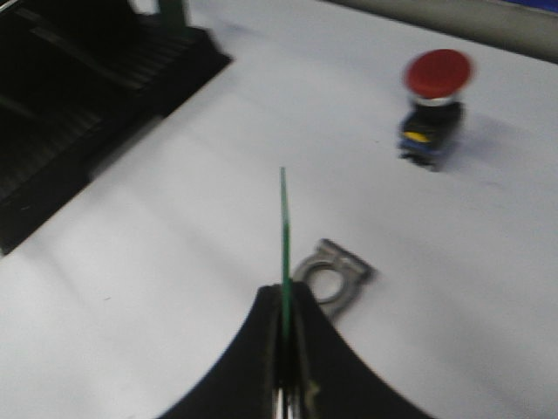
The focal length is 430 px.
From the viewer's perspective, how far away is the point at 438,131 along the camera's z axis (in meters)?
0.278

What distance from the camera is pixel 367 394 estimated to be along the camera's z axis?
0.218 feet

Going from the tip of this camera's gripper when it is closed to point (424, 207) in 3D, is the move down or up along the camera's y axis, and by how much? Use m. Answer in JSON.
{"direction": "up", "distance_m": 0.027}

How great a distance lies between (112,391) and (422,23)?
15.30 inches

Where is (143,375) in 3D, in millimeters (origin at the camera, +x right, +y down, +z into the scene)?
(-85, 112, 276)

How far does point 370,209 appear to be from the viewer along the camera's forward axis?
30.2 centimetres

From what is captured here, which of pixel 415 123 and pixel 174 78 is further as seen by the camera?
pixel 174 78

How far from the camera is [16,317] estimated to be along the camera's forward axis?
0.327m

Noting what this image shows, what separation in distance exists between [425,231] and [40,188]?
312 millimetres

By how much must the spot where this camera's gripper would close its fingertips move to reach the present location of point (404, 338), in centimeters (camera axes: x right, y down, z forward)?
(7.1, 4.8, 13.3)

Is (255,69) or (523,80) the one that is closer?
(523,80)

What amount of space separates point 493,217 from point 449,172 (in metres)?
0.044

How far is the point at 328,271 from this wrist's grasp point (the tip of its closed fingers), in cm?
16.7

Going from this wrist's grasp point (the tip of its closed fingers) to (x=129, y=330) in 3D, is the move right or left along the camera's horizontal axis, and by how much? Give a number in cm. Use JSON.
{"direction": "left", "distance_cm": 10.4}

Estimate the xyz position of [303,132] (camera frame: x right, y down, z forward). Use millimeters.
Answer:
(23, -56, 360)

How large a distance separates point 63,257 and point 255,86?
0.736 feet

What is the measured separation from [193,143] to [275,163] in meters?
0.086

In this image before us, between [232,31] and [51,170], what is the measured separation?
0.237 meters

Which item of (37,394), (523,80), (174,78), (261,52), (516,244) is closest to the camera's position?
(516,244)

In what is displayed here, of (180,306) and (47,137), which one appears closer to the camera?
(180,306)

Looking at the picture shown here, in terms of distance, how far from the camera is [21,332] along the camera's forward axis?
12.53 inches

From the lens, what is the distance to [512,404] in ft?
0.718

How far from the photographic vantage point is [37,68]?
0.459 meters

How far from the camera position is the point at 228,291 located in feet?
0.964

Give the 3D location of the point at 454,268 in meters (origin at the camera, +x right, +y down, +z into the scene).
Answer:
(0.109, 0.042, 0.264)

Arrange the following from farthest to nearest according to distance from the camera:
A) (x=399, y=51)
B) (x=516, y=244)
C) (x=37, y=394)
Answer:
(x=399, y=51), (x=37, y=394), (x=516, y=244)

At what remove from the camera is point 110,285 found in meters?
0.322
